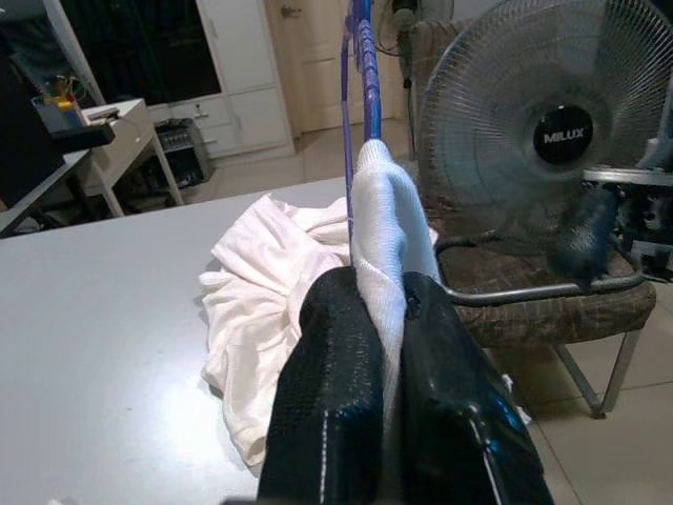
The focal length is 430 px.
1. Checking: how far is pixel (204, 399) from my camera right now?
40.8 cm
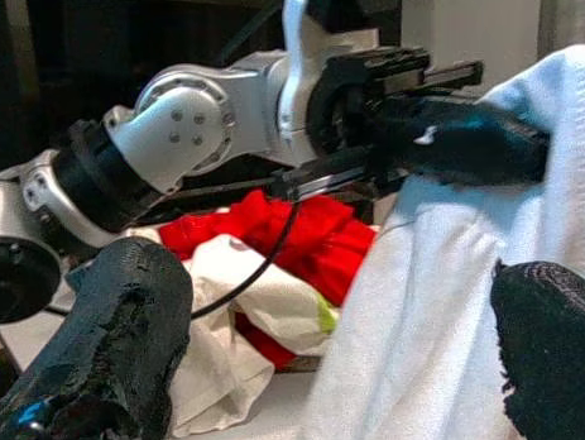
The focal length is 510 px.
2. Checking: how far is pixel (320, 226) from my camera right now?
60.7 cm
